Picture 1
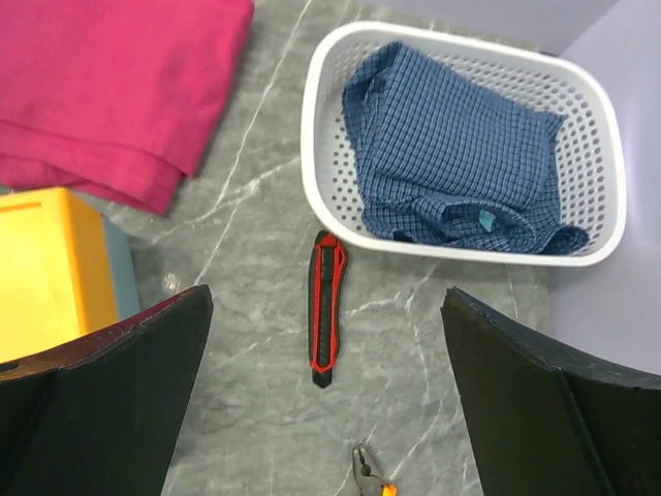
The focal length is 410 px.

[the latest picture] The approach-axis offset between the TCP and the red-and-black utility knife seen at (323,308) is 0.139 m.
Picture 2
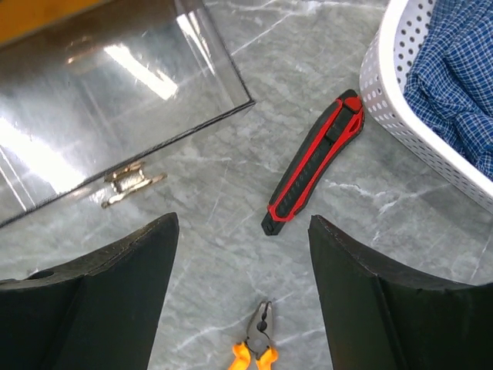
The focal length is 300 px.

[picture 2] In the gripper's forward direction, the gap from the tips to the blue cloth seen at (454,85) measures 0.180 m.
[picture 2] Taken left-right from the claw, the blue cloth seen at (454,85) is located 0.201 m to the right.
